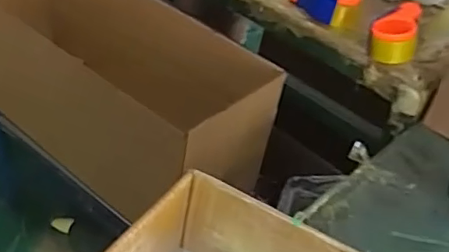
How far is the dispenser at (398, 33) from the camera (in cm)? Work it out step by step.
Edge pixels: (402, 2), (402, 64)
True size ≈ 12.3 cm
Size in pixels = 64 − 2 = 62 px
Focal length ≈ 560 px
Distance from the camera = focal length × true size / size in pixels = 560 × 12.3 / 62 = 111.1 cm
